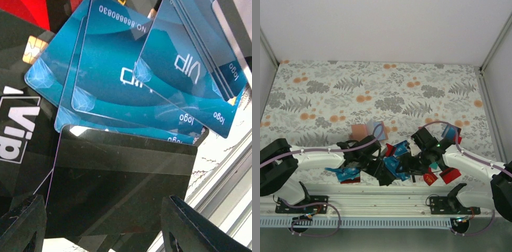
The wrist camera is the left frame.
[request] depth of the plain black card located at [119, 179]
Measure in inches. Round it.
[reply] 5 in or so.
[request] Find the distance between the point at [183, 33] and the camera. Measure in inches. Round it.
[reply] Somewhere near 5 in.
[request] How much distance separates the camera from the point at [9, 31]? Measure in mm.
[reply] Close to 85 mm.
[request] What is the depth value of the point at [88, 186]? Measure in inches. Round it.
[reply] Depth: 4 in.
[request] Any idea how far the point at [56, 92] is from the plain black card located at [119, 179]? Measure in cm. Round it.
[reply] Roughly 5 cm.
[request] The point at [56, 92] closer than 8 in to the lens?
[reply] Yes
